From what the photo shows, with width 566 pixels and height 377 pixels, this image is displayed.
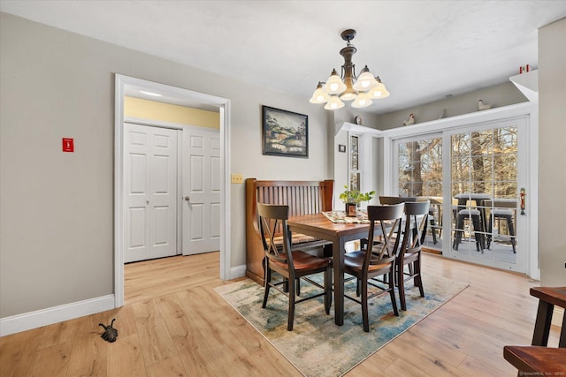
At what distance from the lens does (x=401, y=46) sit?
7.78 ft

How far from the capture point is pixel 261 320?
2.05 m

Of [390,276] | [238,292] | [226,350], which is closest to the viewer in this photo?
[226,350]

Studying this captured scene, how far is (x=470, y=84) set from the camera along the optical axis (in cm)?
327

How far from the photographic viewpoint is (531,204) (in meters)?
3.01

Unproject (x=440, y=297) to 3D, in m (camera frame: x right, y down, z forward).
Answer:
(1.56, 1.08, 2.46)

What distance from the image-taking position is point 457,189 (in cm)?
373

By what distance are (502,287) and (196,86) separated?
4021 mm

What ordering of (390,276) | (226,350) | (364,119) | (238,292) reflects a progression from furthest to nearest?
1. (364,119)
2. (238,292)
3. (390,276)
4. (226,350)

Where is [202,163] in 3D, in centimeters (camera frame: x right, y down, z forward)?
(-136, -42, 419)

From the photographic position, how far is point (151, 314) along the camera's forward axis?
218cm

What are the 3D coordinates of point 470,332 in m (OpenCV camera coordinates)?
(1.43, 1.10, 1.89)

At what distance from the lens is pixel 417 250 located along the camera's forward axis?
2.40 metres

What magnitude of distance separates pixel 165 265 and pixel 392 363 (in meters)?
3.08

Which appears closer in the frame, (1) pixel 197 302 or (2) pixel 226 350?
(2) pixel 226 350

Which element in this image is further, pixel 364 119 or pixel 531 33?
pixel 364 119

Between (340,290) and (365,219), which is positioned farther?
(365,219)

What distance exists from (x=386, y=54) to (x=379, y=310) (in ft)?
8.12

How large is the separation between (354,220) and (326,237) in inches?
20.8

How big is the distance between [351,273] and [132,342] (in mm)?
1704

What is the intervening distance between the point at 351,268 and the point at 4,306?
267 cm

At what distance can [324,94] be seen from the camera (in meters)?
2.12

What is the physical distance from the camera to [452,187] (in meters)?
3.79
